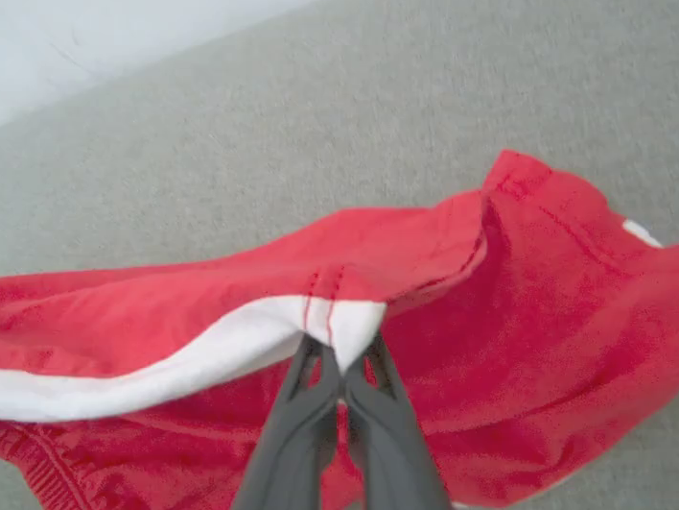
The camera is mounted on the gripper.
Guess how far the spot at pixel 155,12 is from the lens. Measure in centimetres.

55.1 centimetres

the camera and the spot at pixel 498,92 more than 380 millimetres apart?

no

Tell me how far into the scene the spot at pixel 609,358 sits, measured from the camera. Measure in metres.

0.170 metres

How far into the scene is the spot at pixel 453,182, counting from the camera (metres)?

0.240 metres

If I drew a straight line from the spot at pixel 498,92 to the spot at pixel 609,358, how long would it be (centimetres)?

15.6 centimetres

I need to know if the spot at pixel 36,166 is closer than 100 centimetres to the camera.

yes

